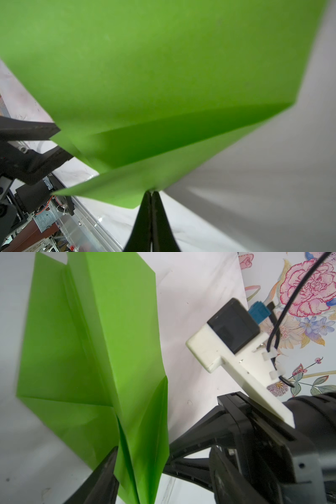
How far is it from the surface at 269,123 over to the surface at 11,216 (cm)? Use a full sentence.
The distance of the surface at 269,123 from the surface at 11,216 is about 17.6 cm.

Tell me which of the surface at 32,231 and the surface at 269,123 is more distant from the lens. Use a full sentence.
Between the surface at 269,123 and the surface at 32,231, the one that lies farther from the camera is the surface at 32,231.

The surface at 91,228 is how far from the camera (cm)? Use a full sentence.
The depth of the surface at 91,228 is 26.9 cm.

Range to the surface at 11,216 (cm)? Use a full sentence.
The surface at 11,216 sits 9.7 cm from the camera.

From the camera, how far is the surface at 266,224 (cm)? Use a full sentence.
The surface at 266,224 appears at a camera distance of 7.2 cm.

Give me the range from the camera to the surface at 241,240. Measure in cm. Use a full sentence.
The estimated depth of the surface at 241,240 from the camera is 8.4 cm.

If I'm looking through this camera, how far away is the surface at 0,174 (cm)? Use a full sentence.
The estimated depth of the surface at 0,174 from the camera is 9.5 cm.

